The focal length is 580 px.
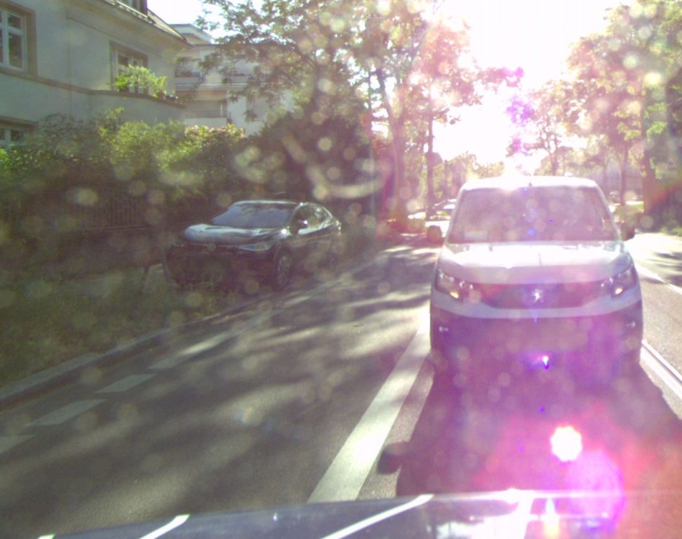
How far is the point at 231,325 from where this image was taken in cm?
933

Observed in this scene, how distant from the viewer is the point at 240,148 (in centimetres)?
2454

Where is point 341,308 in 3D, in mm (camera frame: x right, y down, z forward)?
(117, 608, 9931)

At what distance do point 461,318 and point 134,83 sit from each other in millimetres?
20370

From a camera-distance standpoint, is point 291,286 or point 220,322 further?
point 291,286

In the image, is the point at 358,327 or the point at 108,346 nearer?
the point at 108,346

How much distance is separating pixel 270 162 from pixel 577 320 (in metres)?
26.5

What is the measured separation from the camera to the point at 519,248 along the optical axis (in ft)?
17.4

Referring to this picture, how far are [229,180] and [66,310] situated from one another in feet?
51.9

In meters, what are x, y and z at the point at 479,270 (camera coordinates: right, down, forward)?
(1.14, 0.02, 4.68)

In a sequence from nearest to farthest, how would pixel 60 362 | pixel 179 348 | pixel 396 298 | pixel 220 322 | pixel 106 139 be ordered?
pixel 60 362 → pixel 179 348 → pixel 220 322 → pixel 396 298 → pixel 106 139

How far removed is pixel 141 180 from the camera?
1638cm

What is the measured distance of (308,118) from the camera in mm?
30003

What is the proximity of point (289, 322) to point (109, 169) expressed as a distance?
29.7 feet

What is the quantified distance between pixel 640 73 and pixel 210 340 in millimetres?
20963

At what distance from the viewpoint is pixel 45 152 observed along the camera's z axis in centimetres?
1294

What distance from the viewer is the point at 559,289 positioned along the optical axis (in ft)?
13.5

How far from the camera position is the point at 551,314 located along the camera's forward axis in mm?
4026

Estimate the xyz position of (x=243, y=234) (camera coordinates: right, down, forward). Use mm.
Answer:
(-1570, -677, 11545)

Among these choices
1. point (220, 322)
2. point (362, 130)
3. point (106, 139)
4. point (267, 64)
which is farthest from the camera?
point (362, 130)

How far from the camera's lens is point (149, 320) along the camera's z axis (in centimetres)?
913

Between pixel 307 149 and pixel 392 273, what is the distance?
673 inches
